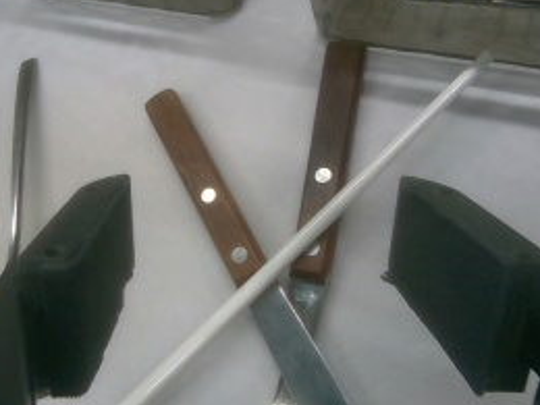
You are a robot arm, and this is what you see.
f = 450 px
Input: Were the white stick located at column 325, row 219 swapped with the wooden handle located at column 233, row 237, would the white stick located at column 325, row 219 move toward the right side of the frame?
Output: no
Input: To make the wooden handle located at column 233, row 237's bounding box enclose the white stick located at column 325, row 219 as well, do you extend it on the left or right side?
Output: right
